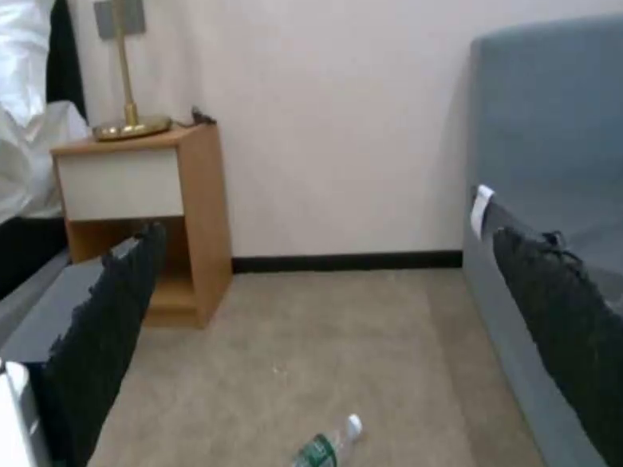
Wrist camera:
Q: farther from camera: point (520, 45) than point (431, 292)?
A: No
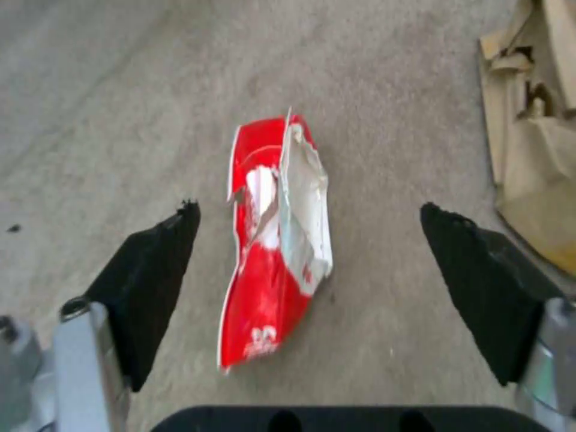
Q: farther from camera: point (228, 42) than point (195, 306)?
A: Yes
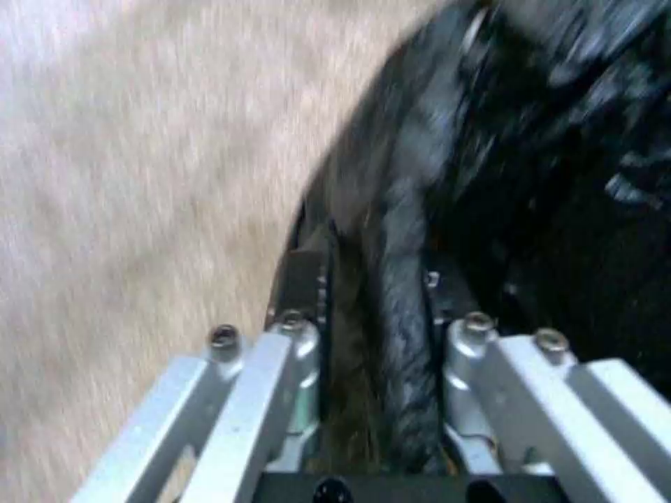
Q: farther from camera: point (428, 96) than point (47, 79)?
A: No
